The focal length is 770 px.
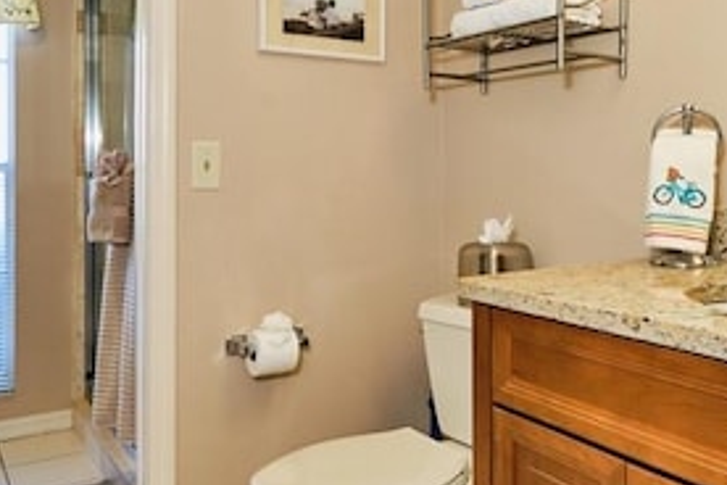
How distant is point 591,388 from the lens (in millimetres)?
1090

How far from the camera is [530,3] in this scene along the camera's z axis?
1654 mm

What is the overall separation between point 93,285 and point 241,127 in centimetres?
153

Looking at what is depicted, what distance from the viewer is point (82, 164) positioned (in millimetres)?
3265

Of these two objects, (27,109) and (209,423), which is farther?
(27,109)

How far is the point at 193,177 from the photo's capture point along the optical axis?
1.94 meters

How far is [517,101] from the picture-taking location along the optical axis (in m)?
1.97

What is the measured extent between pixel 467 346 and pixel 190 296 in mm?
698

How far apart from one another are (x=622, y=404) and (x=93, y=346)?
2.62 m

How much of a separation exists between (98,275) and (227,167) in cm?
140

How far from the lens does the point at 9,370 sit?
129 inches

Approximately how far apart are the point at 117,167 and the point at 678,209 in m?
1.98

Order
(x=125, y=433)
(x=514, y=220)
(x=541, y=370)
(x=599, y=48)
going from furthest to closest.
1. (x=125, y=433)
2. (x=514, y=220)
3. (x=599, y=48)
4. (x=541, y=370)

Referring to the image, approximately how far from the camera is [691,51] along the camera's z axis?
149 cm

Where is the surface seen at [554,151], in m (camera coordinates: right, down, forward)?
(0.48, -0.23, 1.87)

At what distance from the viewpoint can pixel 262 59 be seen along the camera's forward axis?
199 centimetres

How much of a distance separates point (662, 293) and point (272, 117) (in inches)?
47.1

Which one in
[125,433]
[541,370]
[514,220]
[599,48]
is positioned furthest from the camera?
[125,433]

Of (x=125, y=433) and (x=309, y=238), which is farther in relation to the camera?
(x=125, y=433)

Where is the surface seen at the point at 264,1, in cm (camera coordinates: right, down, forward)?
(-26, -64, 196)

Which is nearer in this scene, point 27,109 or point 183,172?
point 183,172

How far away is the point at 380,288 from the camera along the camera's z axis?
7.36ft

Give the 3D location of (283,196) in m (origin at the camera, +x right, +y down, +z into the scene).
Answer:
(-0.21, -0.13, 2.07)
